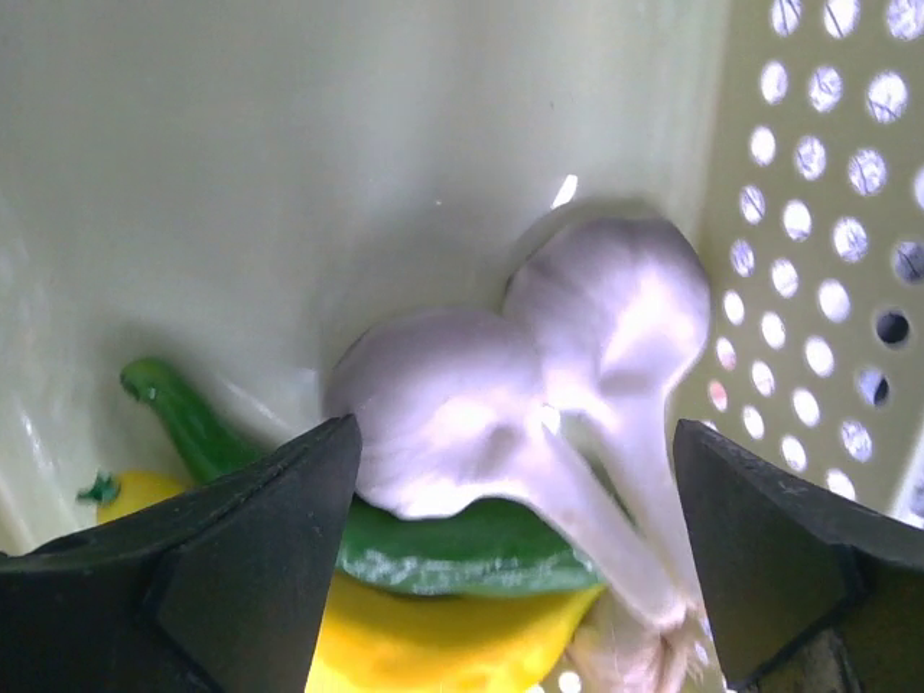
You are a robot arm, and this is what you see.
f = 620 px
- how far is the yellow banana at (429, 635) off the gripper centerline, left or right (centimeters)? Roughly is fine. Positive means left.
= +3
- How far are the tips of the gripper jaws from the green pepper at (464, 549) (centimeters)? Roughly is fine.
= 5
